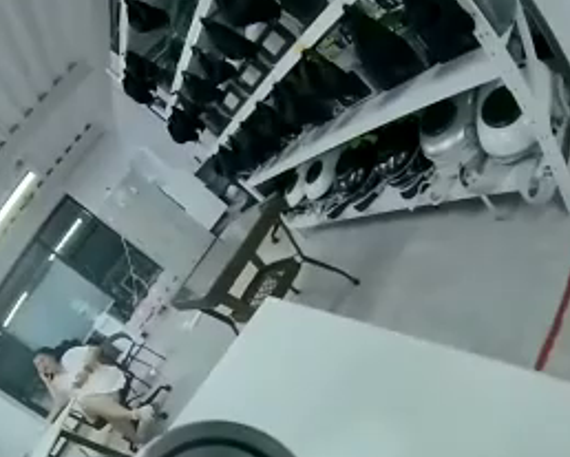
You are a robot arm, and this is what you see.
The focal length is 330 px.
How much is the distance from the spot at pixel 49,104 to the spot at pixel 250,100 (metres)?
about 2.89 m
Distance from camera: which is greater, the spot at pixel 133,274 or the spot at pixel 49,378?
the spot at pixel 133,274
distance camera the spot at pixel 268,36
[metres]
about 1.51 m
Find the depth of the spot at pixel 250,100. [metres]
about 1.73 m
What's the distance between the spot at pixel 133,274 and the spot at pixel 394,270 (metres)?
about 4.45 m
